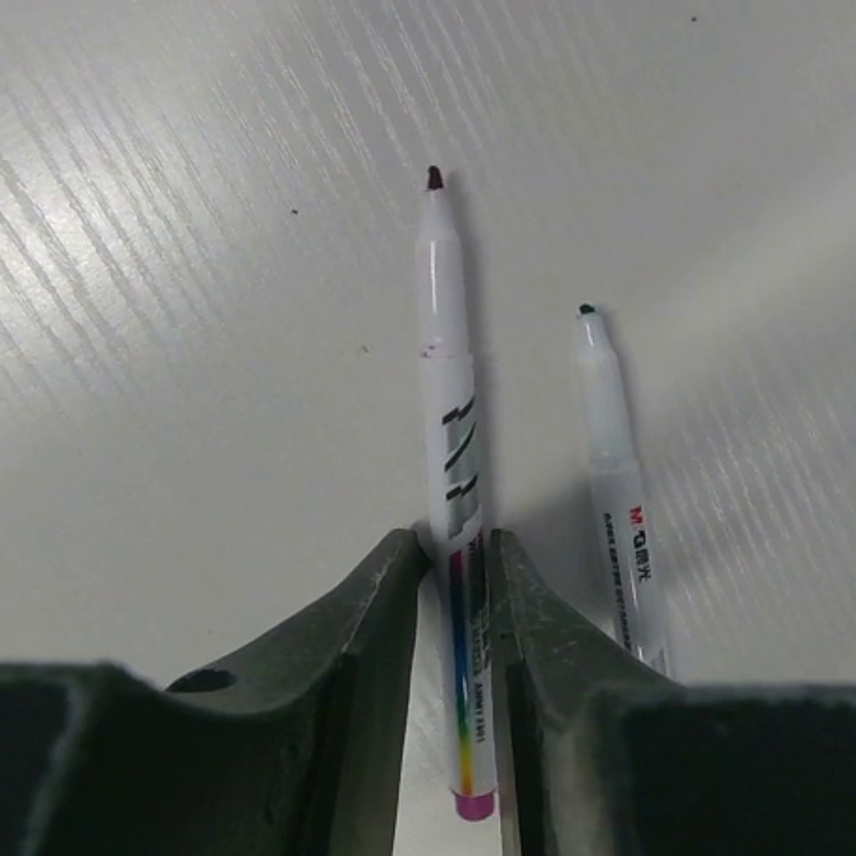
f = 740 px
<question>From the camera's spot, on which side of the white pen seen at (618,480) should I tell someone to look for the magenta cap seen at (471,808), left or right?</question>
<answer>left</answer>
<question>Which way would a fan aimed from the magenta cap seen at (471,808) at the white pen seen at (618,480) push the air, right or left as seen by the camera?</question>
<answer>right</answer>
